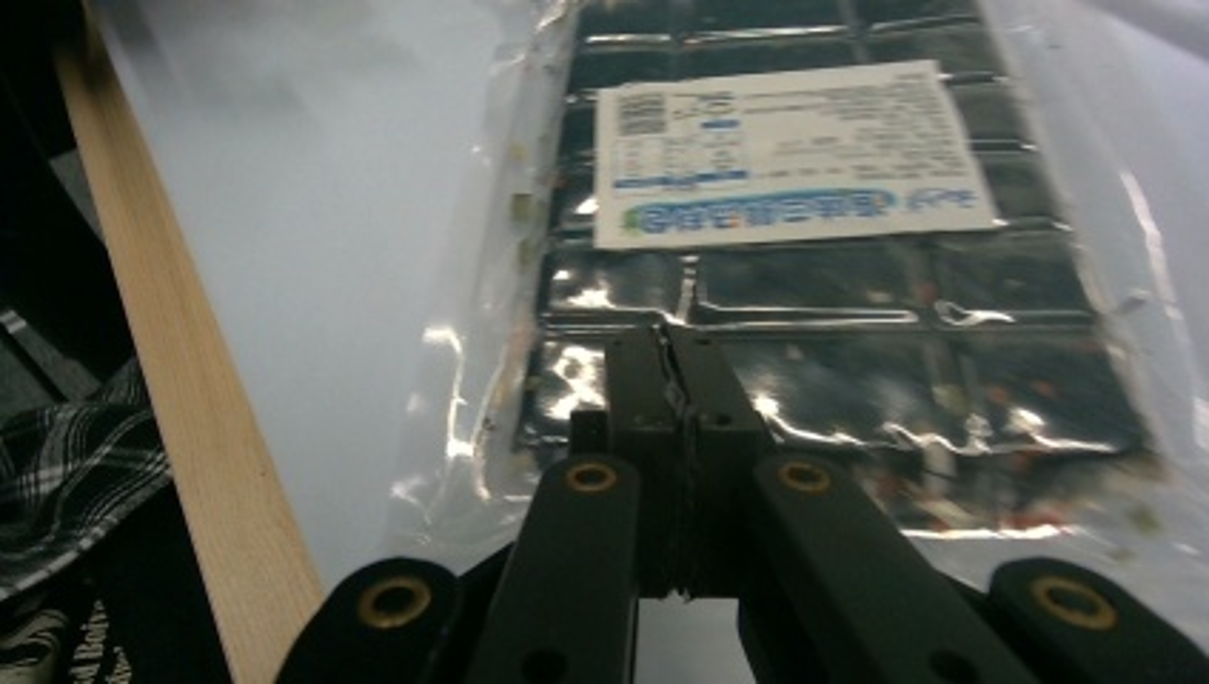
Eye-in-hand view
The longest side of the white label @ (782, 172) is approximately 9.4 centimetres.
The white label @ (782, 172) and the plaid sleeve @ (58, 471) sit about 30.6 centimetres from each other.
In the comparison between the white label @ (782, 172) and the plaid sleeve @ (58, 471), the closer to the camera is the white label.
